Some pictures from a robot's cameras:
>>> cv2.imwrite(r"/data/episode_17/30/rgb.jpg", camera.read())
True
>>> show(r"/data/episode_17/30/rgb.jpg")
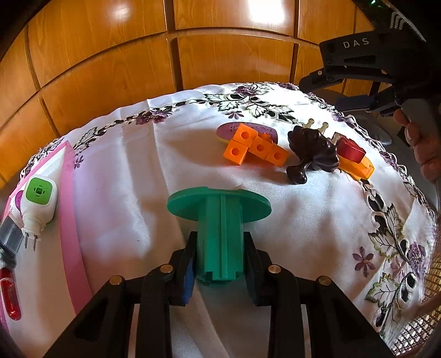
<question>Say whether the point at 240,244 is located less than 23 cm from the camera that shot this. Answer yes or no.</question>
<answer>Yes.</answer>
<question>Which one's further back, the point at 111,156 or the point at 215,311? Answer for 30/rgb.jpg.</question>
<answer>point at 111,156</answer>
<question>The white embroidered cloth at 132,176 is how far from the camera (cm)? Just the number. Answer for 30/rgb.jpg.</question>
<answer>17.0</answer>
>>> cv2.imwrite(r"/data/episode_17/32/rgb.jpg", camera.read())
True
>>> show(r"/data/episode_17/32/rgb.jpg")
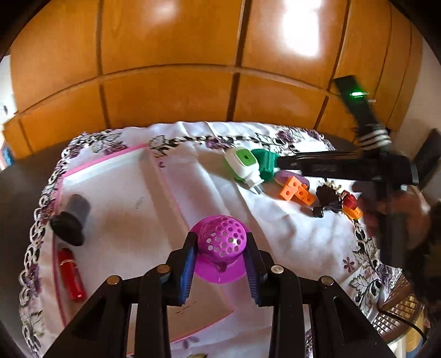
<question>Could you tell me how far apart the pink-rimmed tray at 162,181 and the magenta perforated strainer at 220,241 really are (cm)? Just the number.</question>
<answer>16.3</answer>
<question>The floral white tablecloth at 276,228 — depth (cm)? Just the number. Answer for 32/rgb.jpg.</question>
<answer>24.1</answer>
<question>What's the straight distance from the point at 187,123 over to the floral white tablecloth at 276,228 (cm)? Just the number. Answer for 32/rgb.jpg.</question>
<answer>34.9</answer>
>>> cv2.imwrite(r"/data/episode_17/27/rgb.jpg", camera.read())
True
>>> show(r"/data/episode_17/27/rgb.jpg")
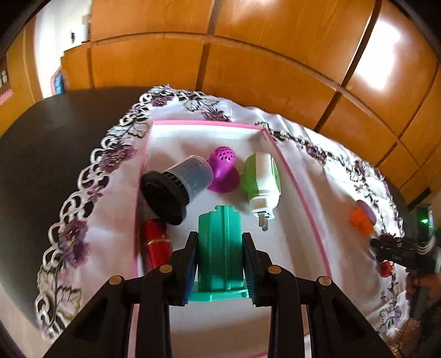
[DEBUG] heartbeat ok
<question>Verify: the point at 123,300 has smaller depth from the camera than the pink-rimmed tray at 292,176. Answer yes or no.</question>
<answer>Yes.</answer>
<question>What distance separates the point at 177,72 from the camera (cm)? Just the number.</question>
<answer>36.6</answer>
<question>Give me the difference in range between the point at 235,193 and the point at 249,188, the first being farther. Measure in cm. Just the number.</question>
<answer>3.2</answer>
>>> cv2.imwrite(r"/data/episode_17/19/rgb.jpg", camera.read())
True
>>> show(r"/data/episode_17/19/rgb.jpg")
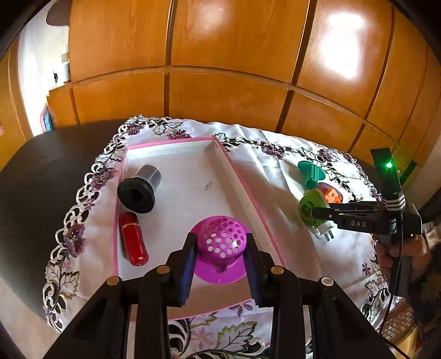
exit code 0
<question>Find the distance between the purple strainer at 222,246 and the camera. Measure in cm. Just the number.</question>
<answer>9.7</answer>
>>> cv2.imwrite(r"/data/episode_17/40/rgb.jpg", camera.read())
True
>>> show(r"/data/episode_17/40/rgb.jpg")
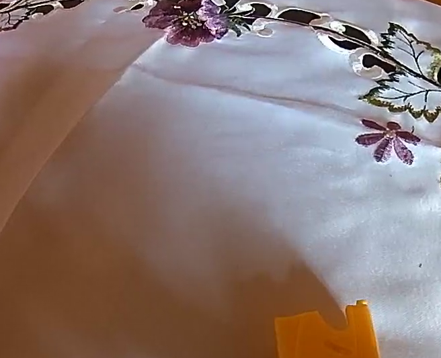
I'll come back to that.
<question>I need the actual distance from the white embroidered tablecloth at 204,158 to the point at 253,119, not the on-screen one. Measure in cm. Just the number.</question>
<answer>3.1</answer>
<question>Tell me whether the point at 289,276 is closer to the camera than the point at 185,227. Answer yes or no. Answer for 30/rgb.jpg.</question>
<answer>Yes.</answer>
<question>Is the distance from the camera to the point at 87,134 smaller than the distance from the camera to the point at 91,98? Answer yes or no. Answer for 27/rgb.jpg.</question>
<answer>Yes.</answer>
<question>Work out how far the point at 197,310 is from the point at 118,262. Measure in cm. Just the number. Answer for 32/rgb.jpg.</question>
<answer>11.1</answer>
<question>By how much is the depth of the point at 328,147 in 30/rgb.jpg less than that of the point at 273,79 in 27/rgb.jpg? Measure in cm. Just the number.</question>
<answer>23.0</answer>
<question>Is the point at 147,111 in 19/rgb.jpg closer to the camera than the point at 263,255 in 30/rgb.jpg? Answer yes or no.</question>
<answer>No.</answer>
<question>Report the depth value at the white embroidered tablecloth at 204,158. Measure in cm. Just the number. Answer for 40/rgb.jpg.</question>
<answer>16.9</answer>
